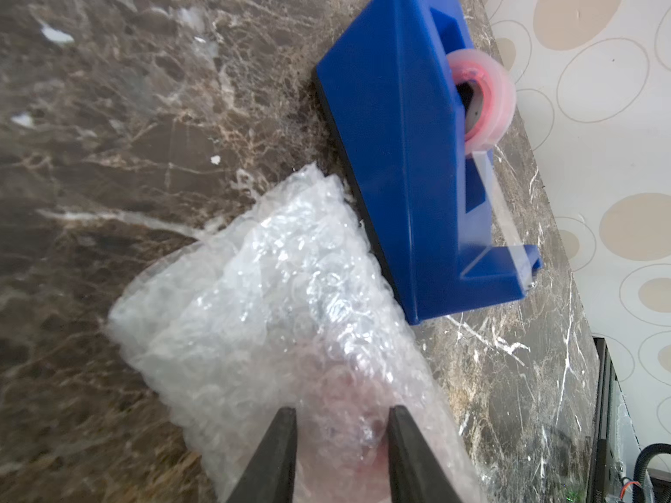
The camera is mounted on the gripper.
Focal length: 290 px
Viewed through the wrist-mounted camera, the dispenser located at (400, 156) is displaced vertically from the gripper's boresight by sixty-five millimetres up.
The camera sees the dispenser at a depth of one hundred forty-five millimetres.
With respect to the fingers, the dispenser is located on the right.
